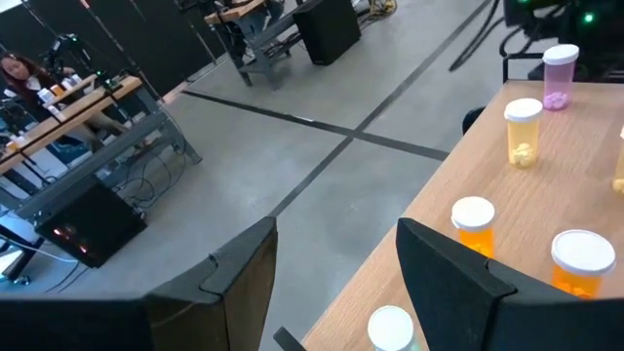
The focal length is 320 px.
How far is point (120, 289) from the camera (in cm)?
196.8
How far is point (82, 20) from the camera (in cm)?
349.4
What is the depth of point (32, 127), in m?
2.435
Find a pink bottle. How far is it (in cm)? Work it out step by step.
Position in the image: (562, 54)
Endpoints: (561, 45), (561, 109)
Apparent size = 109 - 45 = 64 px
True size ~ 6.4 cm
Depth = focal length * true size / apparent size = 320 * 6.4 / 64 = 32.0 cm
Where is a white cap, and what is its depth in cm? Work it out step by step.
Position in the image: (581, 252)
Endpoints: (583, 230), (583, 275)
Apparent size = 275 - 230 = 45 px
True size ~ 2.5 cm
Depth = focal length * true size / apparent size = 320 * 2.5 / 45 = 17.8 cm
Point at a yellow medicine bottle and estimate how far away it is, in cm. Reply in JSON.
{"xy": [523, 110], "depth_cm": 26.1}
